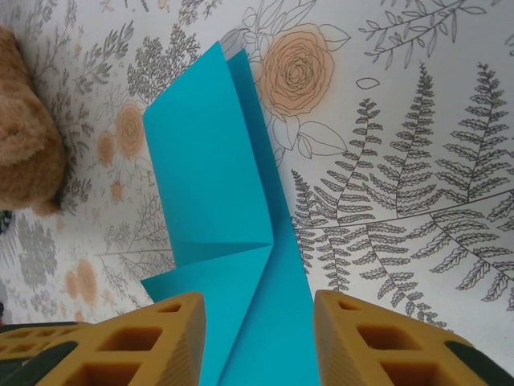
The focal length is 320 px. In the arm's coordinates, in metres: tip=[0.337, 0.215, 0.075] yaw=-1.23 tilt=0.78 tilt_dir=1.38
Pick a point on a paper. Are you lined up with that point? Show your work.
Paper: pixel (234, 245)
Where the gripper would land if lowered vertically: (347, 260)
Error right in the image ≈ -0.061 m
Error up in the image ≈ -0.002 m
Image right, in the arm's axes = (cos(yaw), sin(yaw)) = (cos(-1.23), sin(-1.23)) = (0.334, -0.942)
Image up, in the arm's axes = (-sin(yaw), cos(yaw)) = (0.942, 0.334)
Move = error right * image right + error up * image up = -0.061 * (0.334, -0.942) + (-0.002) * (0.942, 0.334) = (-0.022, 0.057) m
Target = tip + move = (0.337, 0.215) + (-0.022, 0.057) = (0.315, 0.272) m
Distance to move = sqrt((-0.022)^2 + 0.057^2) = 0.061 m
Lined up (within 0.02 m)? 0.061 >= 0.02, so no
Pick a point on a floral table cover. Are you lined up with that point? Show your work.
Floral table cover: pixel (386, 96)
Where the gripper would land if lowered vertically: (347, 260)
Error right in the image ≈ 0.016 m
Error up in the image ≈ 0.069 m
Image right, in the arm's axes = (cos(yaw), sin(yaw)) = (cos(-1.23), sin(-1.23)) = (0.334, -0.942)
Image up, in the arm's axes = (-sin(yaw), cos(yaw)) = (0.942, 0.334)
Move = error right * image right + error up * image up = 0.016 * (0.334, -0.942) + 0.069 * (0.942, 0.334) = (0.070, 0.008) m
Target = tip + move = (0.337, 0.215) + (0.070, 0.008) = (0.407, 0.223) m
Distance to move = sqrt(0.070^2 + 0.008^2) = 0.070 m
Lined up (within 0.02 m)? 0.070 >= 0.02, so no
